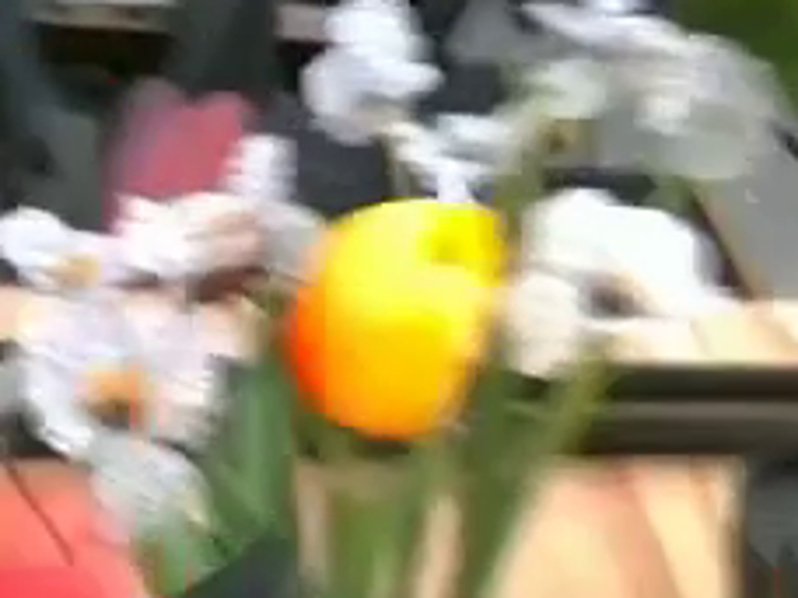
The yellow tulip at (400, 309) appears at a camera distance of 6.8 in.
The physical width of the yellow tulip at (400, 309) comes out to 1.2 in.
